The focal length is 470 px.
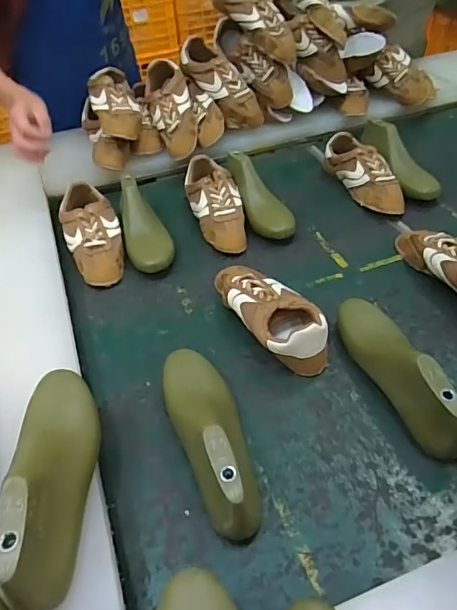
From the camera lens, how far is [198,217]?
0.87 m

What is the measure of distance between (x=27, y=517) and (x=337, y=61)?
107.6 cm

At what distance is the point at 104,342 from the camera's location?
0.71 meters

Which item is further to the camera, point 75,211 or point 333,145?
point 333,145

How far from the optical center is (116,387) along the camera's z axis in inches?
25.46

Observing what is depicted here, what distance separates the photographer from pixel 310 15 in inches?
40.79

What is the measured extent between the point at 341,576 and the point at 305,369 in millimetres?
246

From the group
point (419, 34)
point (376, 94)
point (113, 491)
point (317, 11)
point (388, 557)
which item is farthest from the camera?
point (419, 34)

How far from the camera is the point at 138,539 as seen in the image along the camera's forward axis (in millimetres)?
505

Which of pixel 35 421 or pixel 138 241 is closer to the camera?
pixel 35 421

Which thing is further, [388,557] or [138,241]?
[138,241]

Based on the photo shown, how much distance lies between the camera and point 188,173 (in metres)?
0.94

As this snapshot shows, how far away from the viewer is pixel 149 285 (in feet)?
2.60

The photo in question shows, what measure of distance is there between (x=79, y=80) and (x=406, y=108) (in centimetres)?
77.0

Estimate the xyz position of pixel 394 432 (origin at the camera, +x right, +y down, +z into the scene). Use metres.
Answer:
(0.201, 0.155, 0.576)

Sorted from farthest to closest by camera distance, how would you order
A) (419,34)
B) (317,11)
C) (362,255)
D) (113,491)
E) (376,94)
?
(419,34)
(376,94)
(317,11)
(362,255)
(113,491)

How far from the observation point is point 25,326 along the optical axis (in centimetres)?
66.8

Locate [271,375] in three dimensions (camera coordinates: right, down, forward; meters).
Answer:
(0.060, 0.096, 0.649)

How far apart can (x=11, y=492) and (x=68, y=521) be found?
0.222 ft

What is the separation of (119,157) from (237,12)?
404mm

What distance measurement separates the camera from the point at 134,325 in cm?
73.0

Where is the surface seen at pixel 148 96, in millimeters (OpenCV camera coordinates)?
(-176, -458, 1040)

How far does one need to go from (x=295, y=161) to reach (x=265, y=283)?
0.44 metres
